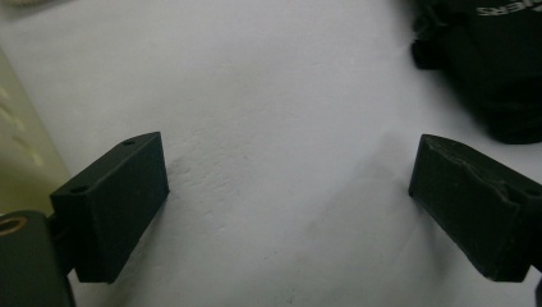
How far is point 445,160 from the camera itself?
77 millimetres

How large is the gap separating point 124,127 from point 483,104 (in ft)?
0.464

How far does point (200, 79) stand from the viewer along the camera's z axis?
4.75 inches

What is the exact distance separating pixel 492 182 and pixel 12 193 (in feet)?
0.388

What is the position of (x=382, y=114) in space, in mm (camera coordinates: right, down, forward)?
(47, -17, 118)

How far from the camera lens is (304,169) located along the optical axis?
10.6 cm

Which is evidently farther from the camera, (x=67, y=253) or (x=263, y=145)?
(x=263, y=145)

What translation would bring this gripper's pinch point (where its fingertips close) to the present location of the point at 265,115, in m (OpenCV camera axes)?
(-0.012, -0.018, 0.003)

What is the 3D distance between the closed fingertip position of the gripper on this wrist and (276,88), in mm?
32

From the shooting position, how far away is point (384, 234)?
0.317ft

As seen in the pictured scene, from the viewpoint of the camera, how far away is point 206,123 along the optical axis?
112 mm

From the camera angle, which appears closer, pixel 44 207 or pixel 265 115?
pixel 44 207

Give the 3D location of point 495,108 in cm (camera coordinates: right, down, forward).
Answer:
(8.6, -1.8, 10.6)

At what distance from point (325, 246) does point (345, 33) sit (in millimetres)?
101

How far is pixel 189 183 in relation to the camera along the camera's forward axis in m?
0.102

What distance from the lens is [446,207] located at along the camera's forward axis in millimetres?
77

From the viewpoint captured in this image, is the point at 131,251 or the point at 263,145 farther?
the point at 263,145

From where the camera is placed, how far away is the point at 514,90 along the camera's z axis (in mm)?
101

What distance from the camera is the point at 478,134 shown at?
0.116m

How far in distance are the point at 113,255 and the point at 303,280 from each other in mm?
56

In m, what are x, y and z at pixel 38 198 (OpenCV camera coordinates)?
(-0.066, 0.013, 0.079)

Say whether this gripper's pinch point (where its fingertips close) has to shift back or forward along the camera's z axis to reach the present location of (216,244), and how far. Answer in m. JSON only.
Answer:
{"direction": "back", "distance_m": 0.018}

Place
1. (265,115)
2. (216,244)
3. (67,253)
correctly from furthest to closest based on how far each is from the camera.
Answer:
(265,115), (216,244), (67,253)

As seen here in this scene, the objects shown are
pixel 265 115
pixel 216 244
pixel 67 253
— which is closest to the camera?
pixel 67 253

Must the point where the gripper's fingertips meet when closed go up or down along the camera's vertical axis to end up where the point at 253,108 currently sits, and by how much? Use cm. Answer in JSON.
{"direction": "up", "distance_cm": 2.1}

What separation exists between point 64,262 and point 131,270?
0.033 meters
